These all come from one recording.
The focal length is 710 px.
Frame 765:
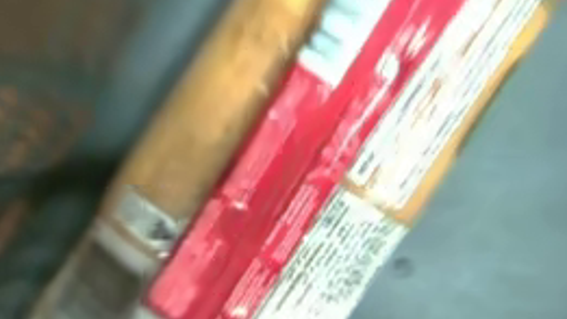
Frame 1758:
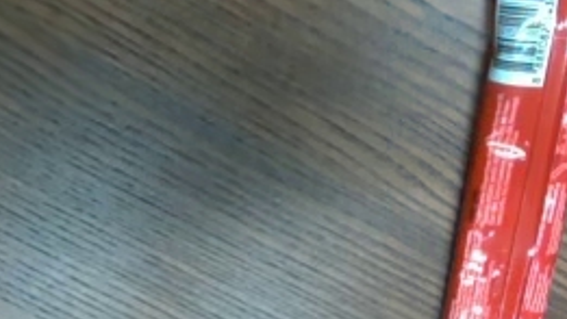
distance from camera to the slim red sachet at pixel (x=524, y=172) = 20.7 cm
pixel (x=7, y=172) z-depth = 21.6 cm
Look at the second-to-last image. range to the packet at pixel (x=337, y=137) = 19.9 cm
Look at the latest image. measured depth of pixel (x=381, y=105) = 20.7 cm
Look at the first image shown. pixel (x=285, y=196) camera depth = 20.1 cm
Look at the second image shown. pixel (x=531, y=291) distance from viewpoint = 22.3 cm
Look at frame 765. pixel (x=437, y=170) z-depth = 21.1 cm
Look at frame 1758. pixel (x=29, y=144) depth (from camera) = 21.3 cm
